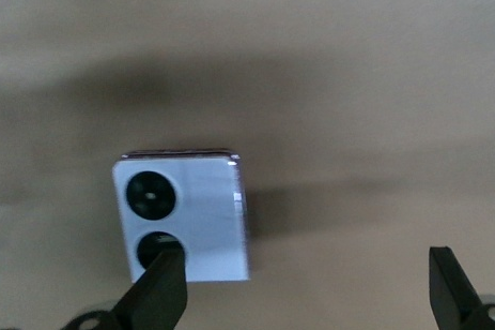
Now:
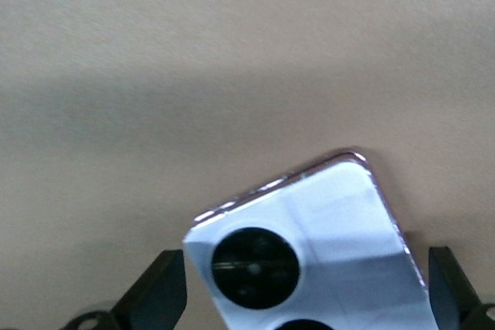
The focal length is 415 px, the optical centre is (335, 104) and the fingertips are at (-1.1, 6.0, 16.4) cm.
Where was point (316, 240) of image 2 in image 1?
[193, 194]
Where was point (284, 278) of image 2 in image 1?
[166, 207]
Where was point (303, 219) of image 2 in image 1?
[189, 179]
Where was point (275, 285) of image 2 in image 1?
[159, 209]
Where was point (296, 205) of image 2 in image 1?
[188, 170]
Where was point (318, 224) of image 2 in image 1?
[197, 185]
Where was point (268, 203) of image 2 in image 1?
[173, 163]
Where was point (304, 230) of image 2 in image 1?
[187, 186]
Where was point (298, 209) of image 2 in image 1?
[189, 173]
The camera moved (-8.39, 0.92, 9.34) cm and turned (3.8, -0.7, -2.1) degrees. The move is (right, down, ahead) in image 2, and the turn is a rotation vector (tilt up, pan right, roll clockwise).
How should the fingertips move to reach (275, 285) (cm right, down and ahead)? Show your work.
Same point in image 1: (159, 209)
Lens distortion: small
Without the rotation = (159, 209) rotated by (-3.8, 0.7, 2.1) degrees = (157, 232)
Shift in x = 157 - 275 = -118 px
Pixels from centre = 157 - 335 = -178 px
Depth = (focal length × move right - pixels from centre × move ahead) / shift = (415 × (-8.39) - (-178) × 9.34) / (-118) = (-3481.85 - (-1662.52)) / (-118) = -1819.33 / (-118) = 15.4 cm
Right of the camera = (x - centre x) × depth / focal length = (275 - 335) × 15.4 / 415 = -2.2 cm
Down from the camera = (y - centre y) × depth / focal length = (285 - 104) × 15.4 / 415 = 6.7 cm
Offset = (right, down, depth) - fingertips = (-2.2, 6.7, 15.4) - (-1.1, 6.0, 16.4) = (-1.1, 0.7, -1.0) cm
Between the fingers? yes
